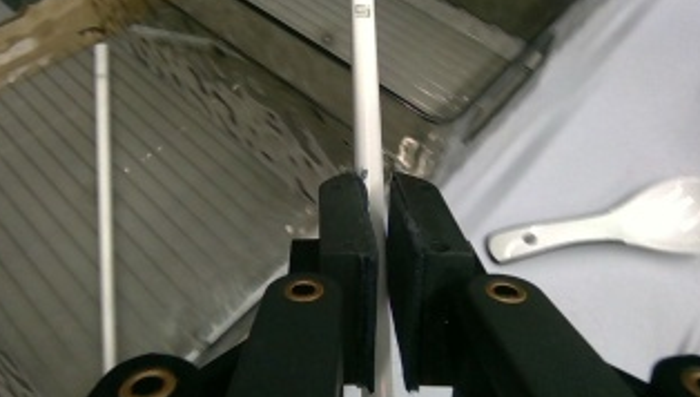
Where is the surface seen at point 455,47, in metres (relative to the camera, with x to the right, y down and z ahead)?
(0.074, -0.106, 0.339)

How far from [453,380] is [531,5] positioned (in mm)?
297

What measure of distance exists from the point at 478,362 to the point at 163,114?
0.864 ft

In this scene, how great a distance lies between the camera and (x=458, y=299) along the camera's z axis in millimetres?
76

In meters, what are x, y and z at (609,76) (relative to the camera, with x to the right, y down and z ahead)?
(0.179, -0.084, 0.337)

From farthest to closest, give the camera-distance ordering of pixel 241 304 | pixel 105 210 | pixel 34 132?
pixel 34 132, pixel 105 210, pixel 241 304

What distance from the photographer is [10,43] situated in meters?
0.289

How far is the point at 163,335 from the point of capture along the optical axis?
217mm

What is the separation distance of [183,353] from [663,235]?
0.815 ft

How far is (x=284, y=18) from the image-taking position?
345 millimetres

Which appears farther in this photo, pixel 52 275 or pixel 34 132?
pixel 34 132

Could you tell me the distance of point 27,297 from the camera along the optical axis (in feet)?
0.737

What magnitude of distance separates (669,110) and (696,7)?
0.131 metres

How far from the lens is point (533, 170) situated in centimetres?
28.8

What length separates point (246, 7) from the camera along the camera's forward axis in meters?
0.238

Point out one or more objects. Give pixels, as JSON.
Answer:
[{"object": "held chopstick", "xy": [364, 83]}]

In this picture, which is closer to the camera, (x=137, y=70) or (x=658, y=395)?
(x=658, y=395)

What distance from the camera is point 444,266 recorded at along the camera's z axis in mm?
79
